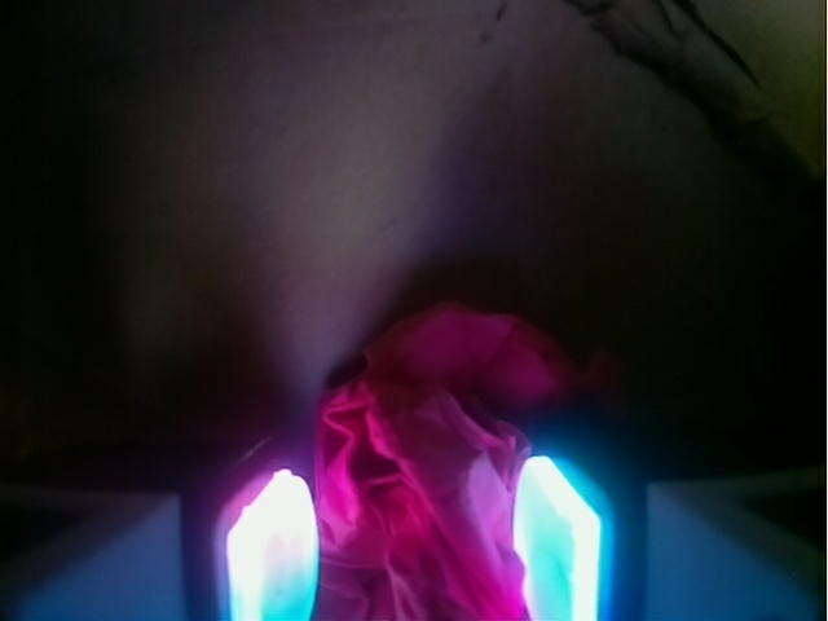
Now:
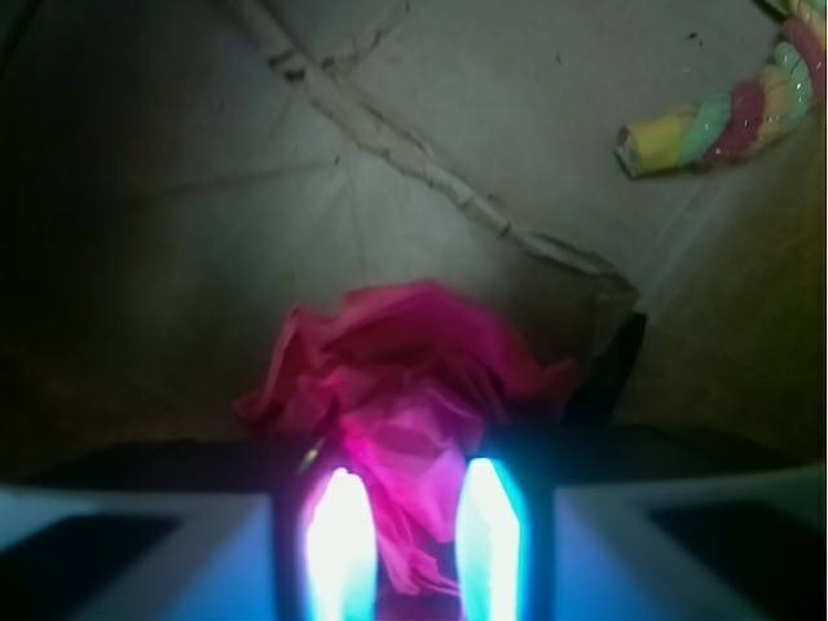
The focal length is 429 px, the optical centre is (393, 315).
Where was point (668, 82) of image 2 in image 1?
out of view
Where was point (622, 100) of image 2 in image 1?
out of view
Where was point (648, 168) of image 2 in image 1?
out of view
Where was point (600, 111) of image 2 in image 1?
out of view
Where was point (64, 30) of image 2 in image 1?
out of view
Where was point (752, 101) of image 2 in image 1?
out of view
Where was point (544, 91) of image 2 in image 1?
out of view
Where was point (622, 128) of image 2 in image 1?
out of view
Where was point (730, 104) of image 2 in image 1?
out of view
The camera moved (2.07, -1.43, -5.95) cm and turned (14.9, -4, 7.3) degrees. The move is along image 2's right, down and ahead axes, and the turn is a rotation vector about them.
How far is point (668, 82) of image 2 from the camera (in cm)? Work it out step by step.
In image 1: out of view, so can't triangulate
Estimated depth ≈ 10.7 cm
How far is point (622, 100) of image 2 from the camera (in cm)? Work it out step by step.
In image 1: out of view, so can't triangulate
Estimated depth ≈ 10.7 cm
